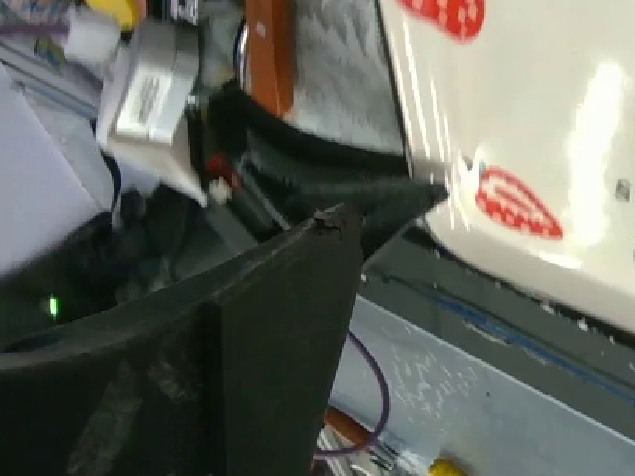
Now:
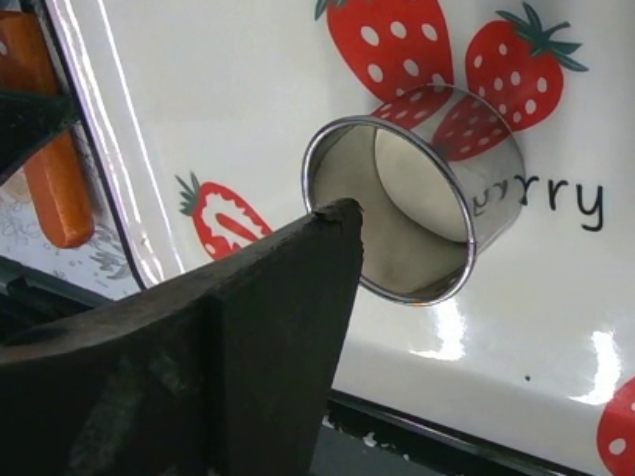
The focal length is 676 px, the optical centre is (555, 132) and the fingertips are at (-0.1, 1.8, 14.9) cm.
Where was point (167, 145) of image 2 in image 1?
[461, 140]
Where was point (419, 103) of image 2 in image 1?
out of view
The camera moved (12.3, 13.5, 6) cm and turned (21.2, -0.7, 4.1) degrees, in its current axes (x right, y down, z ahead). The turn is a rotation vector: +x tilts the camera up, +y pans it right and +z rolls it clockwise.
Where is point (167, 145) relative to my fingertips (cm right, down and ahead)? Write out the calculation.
In image 1: (461, 140)
Lens distortion: small
With the camera's turn undone = (461, 140) rotated by (-21.2, 0.7, -4.1) degrees = (473, 410)
Parallax in x = 473 − 167 = 306 px
Pixels from centre = 473 − 555 = -82 px
Depth = (focal length × move right − pixels from centre × move ahead) ÷ parallax = (676 × 12.3 − (-82) × 6) ÷ 306 = (8314.8 − (-492)) ÷ 306 = 8806.8 ÷ 306 = 28.8 cm
Right of the camera ≈ -16.7 cm
Down from the camera ≈ 0.6 cm
From the fingertips = (right, down, depth) − fingertips = (-16.7, 0.6, 28.8) − (-0.1, 1.8, 14.9) = (-16.6, -1.2, 13.9) cm
Between the fingers? no
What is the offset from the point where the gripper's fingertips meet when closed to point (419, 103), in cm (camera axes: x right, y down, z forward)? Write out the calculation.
In image 1: out of view, so can't triangulate
Depth ≈ 20.3 cm
Right of the camera = (x − centre x) × depth ÷ focal length = (419 − 555) × 20.3 ÷ 676 = -4.1 cm
Down from the camera = (y − centre y) × depth ÷ focal length = (103 − 132) × 20.3 ÷ 676 = -0.9 cm
From the fingertips = (right, down, depth) − fingertips = (-4.1, -0.9, 20.3) − (-0.1, 1.8, 14.9) = (-4.0, -2.7, 5.4) cm
Between the fingers? no
